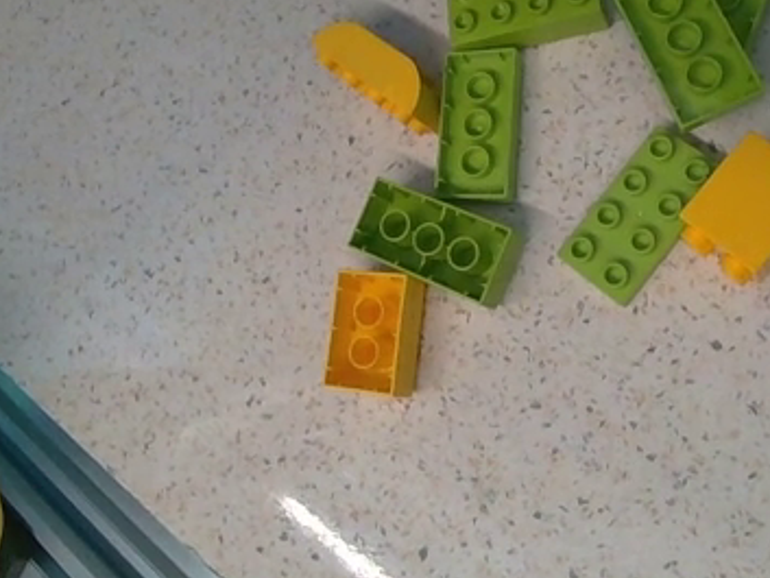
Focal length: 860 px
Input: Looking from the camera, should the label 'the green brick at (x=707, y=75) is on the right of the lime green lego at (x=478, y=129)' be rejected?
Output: No.
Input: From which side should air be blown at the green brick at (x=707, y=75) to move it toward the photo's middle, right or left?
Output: Right.
